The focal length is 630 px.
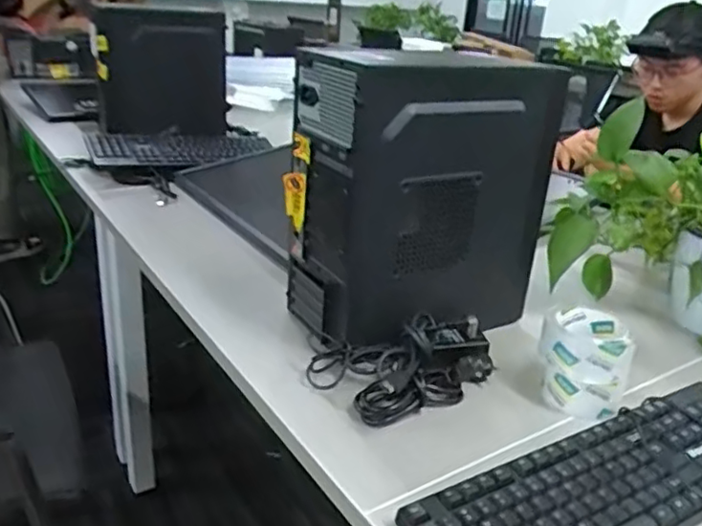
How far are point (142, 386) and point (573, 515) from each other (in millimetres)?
1122

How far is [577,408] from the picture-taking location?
27.84 inches

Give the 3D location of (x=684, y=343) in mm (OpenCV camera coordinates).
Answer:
(483, 117, 915)

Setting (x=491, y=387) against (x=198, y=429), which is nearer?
(x=491, y=387)

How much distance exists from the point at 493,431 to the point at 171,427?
1.20 meters

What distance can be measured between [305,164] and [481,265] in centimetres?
25.7

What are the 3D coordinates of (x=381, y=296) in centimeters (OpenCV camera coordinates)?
(3.6, 4.1, 75.8)

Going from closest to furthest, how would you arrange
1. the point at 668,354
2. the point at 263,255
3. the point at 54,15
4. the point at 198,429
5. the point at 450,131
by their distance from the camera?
the point at 450,131 < the point at 668,354 < the point at 263,255 < the point at 198,429 < the point at 54,15

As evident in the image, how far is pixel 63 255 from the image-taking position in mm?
2517

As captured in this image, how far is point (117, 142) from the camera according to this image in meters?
1.35

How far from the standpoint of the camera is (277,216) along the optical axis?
1579 millimetres

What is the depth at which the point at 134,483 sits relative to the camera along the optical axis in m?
1.48

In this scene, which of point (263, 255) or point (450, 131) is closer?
point (450, 131)

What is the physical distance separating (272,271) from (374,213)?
63.6 centimetres

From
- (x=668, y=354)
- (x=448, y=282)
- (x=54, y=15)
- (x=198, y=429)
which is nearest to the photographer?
(x=448, y=282)

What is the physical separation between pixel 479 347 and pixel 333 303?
0.19 m

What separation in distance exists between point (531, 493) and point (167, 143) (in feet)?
3.70

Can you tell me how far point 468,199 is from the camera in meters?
0.75

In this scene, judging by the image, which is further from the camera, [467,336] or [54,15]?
[54,15]

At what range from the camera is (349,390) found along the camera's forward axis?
0.71 meters

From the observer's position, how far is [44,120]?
1722 mm

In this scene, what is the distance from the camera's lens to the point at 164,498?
1.50 m

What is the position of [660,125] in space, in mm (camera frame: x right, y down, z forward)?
(863, -383, 1761)
